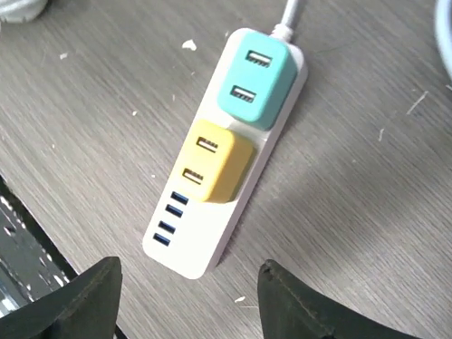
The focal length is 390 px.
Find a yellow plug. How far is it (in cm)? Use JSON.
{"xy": [216, 154], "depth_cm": 19.9}
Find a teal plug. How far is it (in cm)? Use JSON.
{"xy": [262, 73], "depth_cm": 18.9}
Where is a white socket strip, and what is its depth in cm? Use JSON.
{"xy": [206, 225], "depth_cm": 25.3}
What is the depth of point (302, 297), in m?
0.10
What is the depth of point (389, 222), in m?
0.25
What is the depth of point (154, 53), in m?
0.28
